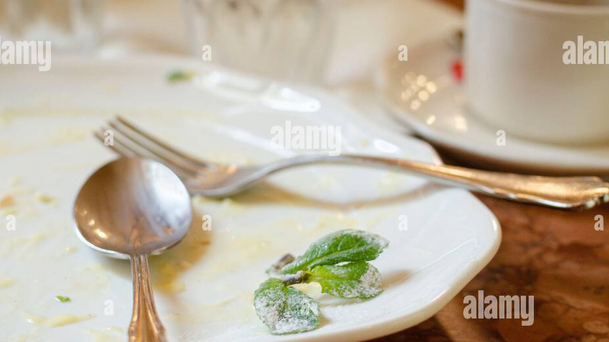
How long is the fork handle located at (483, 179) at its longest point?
Looks like 11.5 cm.
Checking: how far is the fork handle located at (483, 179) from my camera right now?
The depth is 45.2 cm.
